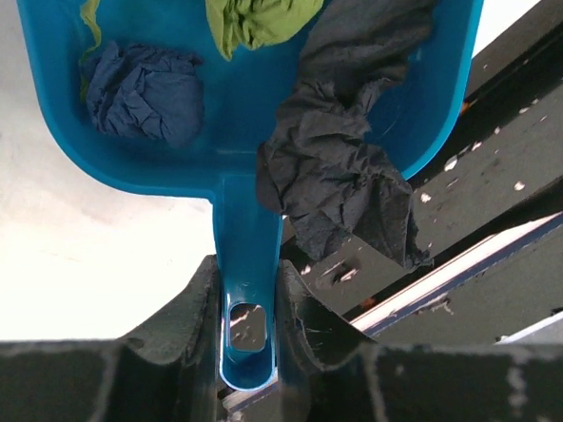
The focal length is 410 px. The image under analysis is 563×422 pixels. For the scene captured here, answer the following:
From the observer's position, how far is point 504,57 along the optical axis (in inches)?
6.15

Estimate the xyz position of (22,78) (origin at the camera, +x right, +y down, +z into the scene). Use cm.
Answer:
(-9.3, -4.8, 14.1)

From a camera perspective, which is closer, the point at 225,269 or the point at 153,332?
the point at 153,332

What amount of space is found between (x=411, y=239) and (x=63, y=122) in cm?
10.5

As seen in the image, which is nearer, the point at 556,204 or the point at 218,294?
the point at 218,294

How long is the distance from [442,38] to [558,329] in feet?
0.630

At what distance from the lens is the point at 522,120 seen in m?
0.159

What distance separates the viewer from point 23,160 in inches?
6.29

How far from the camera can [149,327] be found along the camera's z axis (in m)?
0.081

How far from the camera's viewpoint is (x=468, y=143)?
0.166 m

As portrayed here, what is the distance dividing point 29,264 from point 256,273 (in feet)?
0.442

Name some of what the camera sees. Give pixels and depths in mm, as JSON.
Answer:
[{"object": "black scrap", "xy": [338, 169], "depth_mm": 108}, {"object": "blue dustpan", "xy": [233, 112], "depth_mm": 133}, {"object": "dark blue scrap", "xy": [143, 91], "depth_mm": 115}, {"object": "green scrap", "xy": [262, 12], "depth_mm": 103}]

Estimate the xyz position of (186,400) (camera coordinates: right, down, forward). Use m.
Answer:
(-0.012, 0.024, 0.050)

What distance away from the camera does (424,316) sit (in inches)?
8.65

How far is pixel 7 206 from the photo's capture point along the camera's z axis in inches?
6.79

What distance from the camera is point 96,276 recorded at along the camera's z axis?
0.654 feet

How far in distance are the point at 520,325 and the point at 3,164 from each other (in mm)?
265

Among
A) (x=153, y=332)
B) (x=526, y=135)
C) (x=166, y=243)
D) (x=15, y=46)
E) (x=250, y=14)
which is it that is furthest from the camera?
(x=166, y=243)
